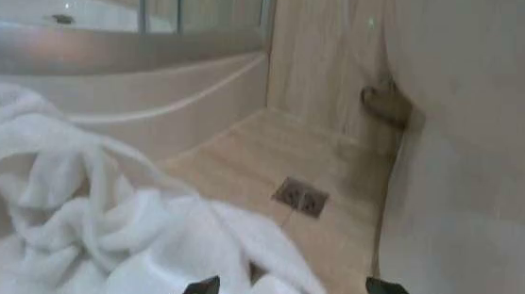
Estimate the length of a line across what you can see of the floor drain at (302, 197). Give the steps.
Physical size ≈ 10.3 cm
Opposite edges: (280, 186), (323, 207)
Size in the image = √((323 - 280)² + (207 - 186)²) = 48 px
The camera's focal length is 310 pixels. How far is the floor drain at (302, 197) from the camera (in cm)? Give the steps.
Distance from the camera = focal length × physical size / size in the image = 310 × 10.3 / 48 = 66.5 cm
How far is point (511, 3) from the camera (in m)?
0.221
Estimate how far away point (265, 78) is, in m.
1.015
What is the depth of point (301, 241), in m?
0.559
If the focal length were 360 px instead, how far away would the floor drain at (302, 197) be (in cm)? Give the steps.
Distance from the camera = focal length × physical size / size in the image = 360 × 10.3 / 48 = 77.3 cm
